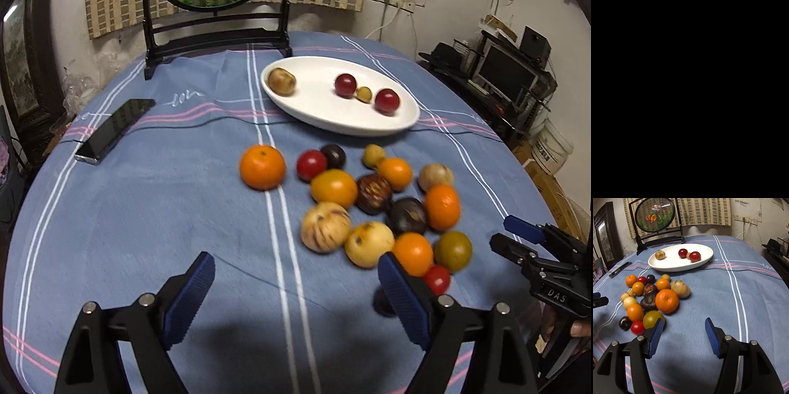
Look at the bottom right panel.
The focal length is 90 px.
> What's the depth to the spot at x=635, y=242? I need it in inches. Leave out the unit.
45.6
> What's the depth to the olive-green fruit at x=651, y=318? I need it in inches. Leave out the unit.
5.4
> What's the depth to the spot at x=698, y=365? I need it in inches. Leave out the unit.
4.2
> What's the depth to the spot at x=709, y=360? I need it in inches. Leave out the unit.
4.4
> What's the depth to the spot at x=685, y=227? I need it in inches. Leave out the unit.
37.9
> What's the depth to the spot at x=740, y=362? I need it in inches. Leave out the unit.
3.9
